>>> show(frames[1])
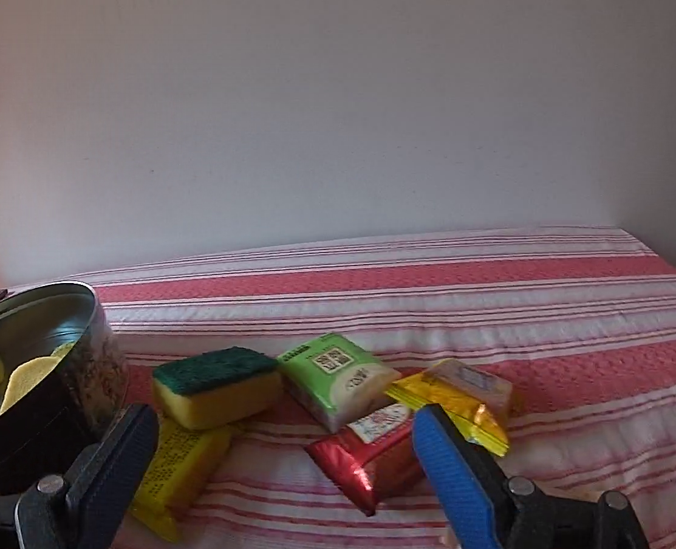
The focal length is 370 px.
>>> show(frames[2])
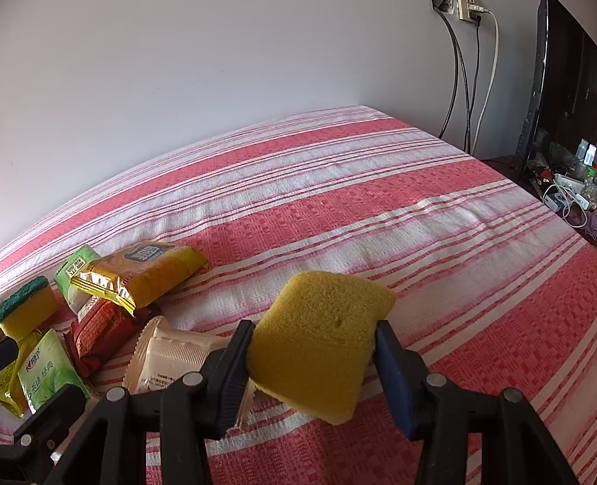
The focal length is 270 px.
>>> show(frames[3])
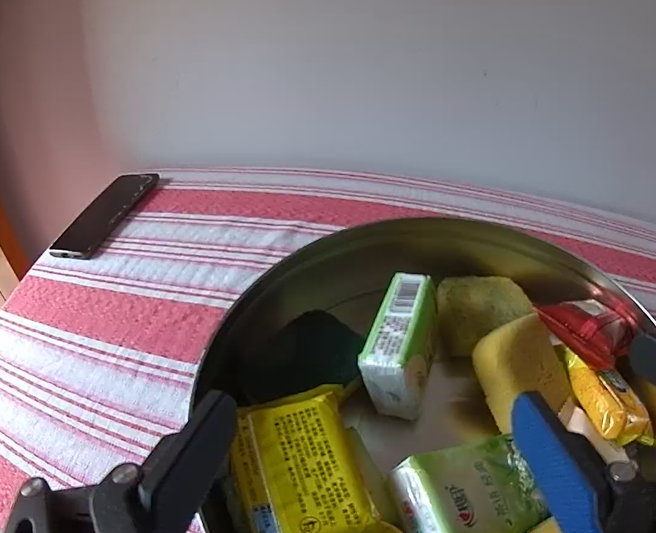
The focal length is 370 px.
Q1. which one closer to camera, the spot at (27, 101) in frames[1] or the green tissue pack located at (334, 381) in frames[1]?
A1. The green tissue pack located at (334, 381) in frames[1]

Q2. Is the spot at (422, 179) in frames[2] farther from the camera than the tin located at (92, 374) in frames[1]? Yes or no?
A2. Yes

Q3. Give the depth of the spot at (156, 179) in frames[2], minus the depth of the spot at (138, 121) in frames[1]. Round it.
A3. -10 centimeters

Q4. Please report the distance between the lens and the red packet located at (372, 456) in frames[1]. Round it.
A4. 15 centimeters

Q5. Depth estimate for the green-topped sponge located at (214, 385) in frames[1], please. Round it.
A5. 18 centimeters

